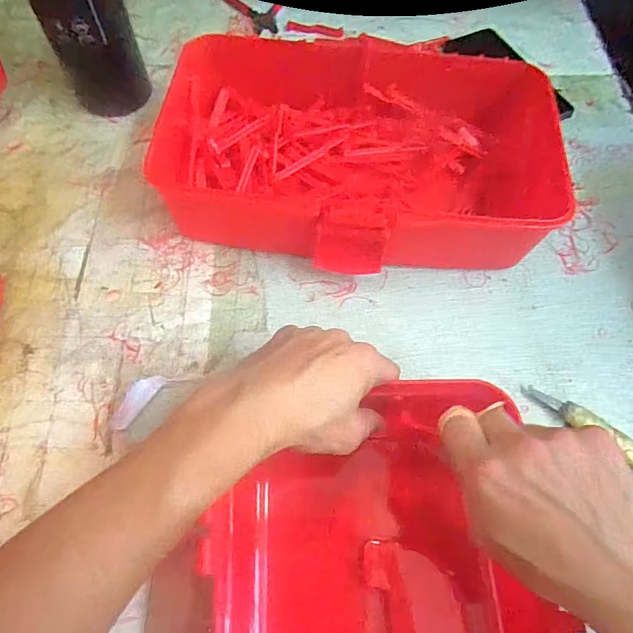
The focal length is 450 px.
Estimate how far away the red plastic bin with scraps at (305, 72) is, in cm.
44.1
